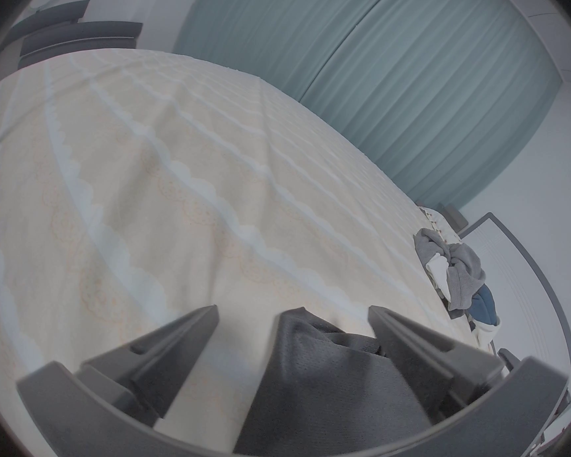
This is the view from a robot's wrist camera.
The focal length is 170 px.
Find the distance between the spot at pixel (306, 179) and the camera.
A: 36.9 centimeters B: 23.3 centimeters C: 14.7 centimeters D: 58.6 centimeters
B
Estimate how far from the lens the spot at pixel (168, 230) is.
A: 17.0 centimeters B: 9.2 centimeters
B
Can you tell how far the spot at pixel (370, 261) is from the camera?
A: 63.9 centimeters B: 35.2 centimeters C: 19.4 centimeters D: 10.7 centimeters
C
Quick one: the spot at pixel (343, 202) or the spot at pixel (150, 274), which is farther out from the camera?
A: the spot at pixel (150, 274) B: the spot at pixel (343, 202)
B
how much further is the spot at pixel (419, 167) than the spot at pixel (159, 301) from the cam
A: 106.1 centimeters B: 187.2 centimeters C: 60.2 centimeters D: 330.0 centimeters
A
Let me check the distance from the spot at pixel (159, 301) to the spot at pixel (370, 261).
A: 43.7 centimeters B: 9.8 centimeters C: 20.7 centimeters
C
